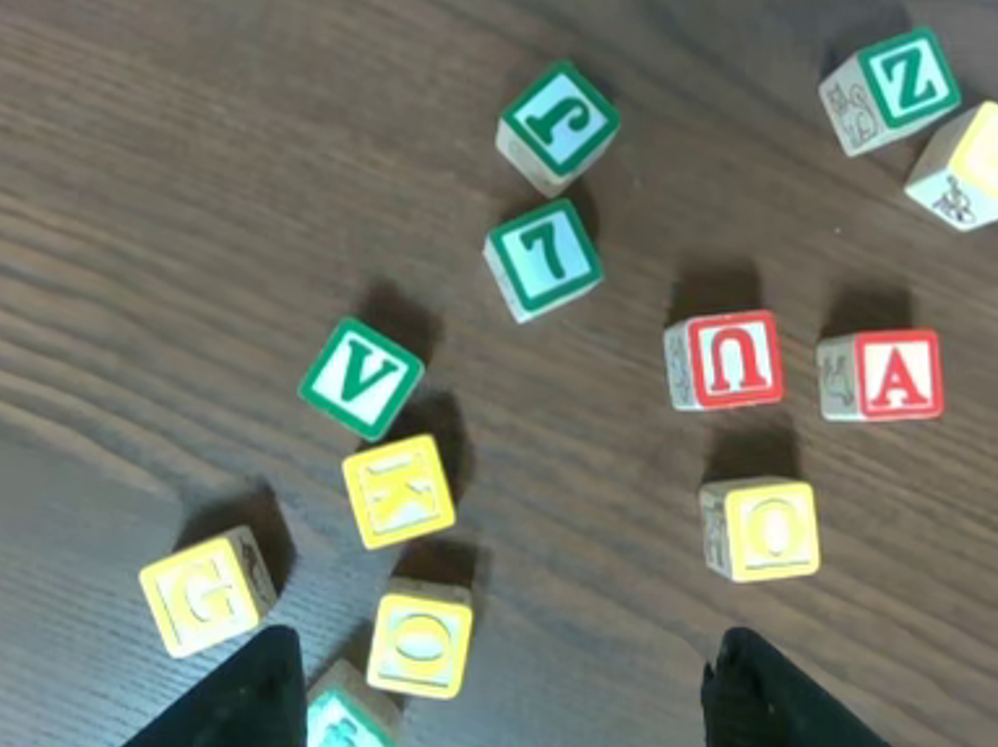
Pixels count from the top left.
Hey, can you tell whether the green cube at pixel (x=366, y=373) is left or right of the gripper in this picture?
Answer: left
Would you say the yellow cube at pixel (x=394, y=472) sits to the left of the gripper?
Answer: yes
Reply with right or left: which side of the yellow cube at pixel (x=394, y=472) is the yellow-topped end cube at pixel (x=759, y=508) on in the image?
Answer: right
